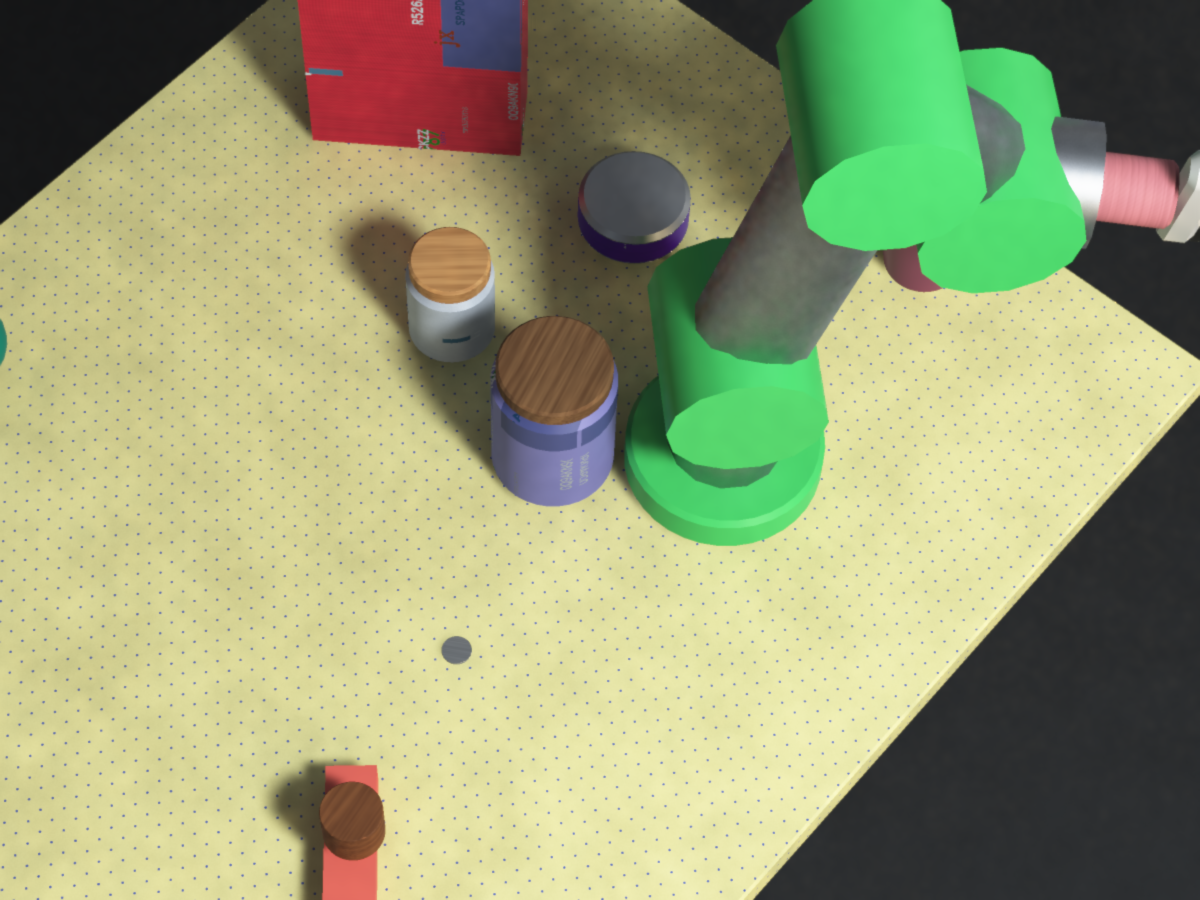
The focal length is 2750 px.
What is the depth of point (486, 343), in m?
2.031
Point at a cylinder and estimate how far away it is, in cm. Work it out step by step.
Location: (352, 820)
Edges: (346, 782), (359, 859)
Size in pixels = sqrt((359 - 346)**2 + (859 - 782)**2) = 78 px
Physical size ~ 5.1 cm
Distance = focal length * physical size / size in pixels = 2750 * 5.1 / 78 = 179.8 cm
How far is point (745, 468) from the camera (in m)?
1.927
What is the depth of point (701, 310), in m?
1.818
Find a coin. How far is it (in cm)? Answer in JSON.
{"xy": [456, 650], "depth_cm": 191.7}
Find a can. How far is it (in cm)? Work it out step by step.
Location: (633, 207)
Edges: (634, 151), (634, 263)
Size in pixels = 263 - 151 = 112 px
Physical size ~ 8.9 cm
Distance = focal length * physical size / size in pixels = 2750 * 8.9 / 112 = 218.5 cm
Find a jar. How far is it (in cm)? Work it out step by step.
Location: (553, 411)
Edges: (491, 411), (616, 411)
Size in pixels = 616 - 491 = 125 px
Physical size ~ 8.6 cm
Distance = focal length * physical size / size in pixels = 2750 * 8.6 / 125 = 189.2 cm
